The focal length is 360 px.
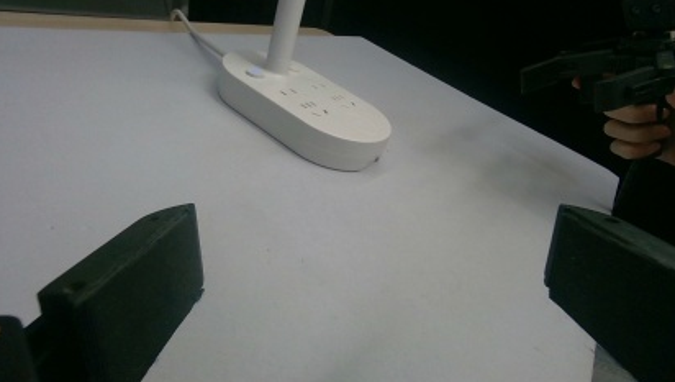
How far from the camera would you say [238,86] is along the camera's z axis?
306 mm

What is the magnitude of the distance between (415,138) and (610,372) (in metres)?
0.259

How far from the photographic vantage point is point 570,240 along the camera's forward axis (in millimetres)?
71

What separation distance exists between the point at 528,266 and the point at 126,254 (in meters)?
0.285

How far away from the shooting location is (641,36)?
0.310 meters

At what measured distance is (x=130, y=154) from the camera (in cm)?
23.4

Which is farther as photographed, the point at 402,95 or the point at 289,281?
the point at 402,95

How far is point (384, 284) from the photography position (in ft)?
0.701

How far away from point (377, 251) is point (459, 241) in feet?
0.252

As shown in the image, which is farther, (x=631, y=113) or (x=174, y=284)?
(x=631, y=113)

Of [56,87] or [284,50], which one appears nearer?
[56,87]

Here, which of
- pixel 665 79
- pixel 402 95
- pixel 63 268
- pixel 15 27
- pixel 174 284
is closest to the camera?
pixel 174 284

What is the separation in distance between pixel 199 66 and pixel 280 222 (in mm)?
231

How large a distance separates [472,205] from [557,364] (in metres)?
0.144

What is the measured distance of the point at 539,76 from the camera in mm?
348

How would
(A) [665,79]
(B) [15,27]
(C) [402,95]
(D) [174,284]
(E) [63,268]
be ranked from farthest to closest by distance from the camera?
1. (C) [402,95]
2. (B) [15,27]
3. (A) [665,79]
4. (E) [63,268]
5. (D) [174,284]

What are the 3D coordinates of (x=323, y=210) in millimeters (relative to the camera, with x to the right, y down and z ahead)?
(-10, 14, 251)

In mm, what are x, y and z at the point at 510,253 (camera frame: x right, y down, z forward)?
(137, 49, 280)

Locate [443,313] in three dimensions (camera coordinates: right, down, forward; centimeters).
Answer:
(6.3, 7.3, 21.1)

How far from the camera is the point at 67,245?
0.171 m

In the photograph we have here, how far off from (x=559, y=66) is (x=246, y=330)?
361 millimetres

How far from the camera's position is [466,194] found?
33.2 centimetres

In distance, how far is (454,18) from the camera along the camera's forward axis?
637 millimetres
